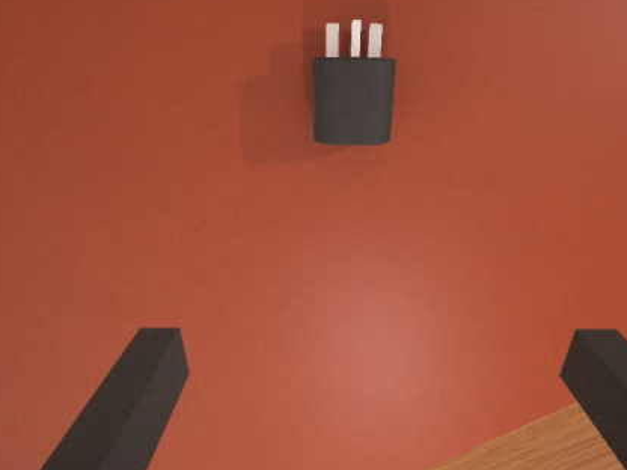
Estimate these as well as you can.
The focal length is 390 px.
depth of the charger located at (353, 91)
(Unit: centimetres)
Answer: The camera is 18.8 cm from the charger located at (353, 91).
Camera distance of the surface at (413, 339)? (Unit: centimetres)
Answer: Maybe 28.7 cm.
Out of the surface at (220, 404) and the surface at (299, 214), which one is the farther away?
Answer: It would be the surface at (220, 404).
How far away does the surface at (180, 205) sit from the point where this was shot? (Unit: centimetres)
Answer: Maybe 25.1 cm.
